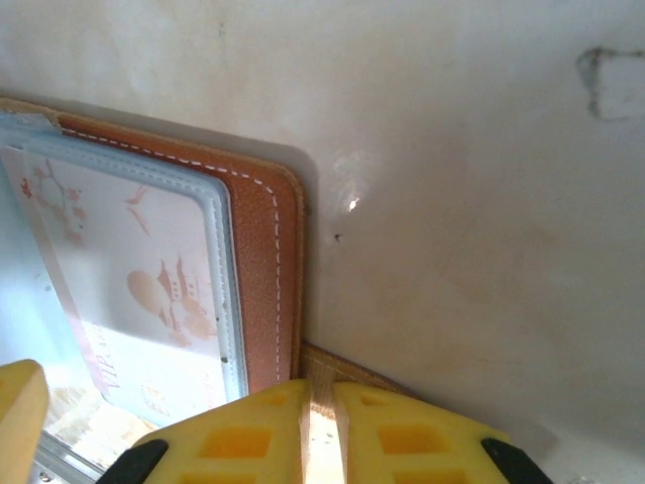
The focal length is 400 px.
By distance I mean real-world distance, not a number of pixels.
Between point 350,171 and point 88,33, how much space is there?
56 mm

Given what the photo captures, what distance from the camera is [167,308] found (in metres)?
0.091

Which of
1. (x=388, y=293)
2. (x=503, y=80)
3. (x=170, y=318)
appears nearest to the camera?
(x=503, y=80)

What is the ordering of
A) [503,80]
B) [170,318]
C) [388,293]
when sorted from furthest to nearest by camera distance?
1. [170,318]
2. [388,293]
3. [503,80]

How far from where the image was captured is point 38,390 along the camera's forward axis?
0.091 meters

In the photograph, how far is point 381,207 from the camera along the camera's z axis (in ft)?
0.208

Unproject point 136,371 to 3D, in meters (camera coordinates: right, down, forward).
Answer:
(-0.054, 0.037, 0.114)

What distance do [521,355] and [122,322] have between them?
0.093 meters

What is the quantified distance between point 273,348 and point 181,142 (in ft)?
0.149

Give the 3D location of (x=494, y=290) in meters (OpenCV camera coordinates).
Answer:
(0.027, 0.008, 0.061)

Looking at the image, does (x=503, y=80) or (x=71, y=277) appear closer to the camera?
(x=503, y=80)

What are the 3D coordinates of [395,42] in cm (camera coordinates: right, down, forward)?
(0.9, -2.5, 5.1)

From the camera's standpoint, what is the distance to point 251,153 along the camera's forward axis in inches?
2.74

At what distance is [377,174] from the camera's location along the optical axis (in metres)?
0.061

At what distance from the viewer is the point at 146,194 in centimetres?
7.5

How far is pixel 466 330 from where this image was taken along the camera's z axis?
0.067m

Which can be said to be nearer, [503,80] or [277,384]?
[503,80]

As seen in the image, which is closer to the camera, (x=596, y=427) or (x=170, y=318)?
(x=596, y=427)

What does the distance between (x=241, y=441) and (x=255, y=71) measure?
0.063 meters

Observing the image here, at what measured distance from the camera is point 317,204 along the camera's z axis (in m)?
0.069

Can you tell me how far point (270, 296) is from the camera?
0.078 metres

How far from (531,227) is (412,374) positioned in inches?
1.52

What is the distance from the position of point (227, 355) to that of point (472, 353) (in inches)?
2.10
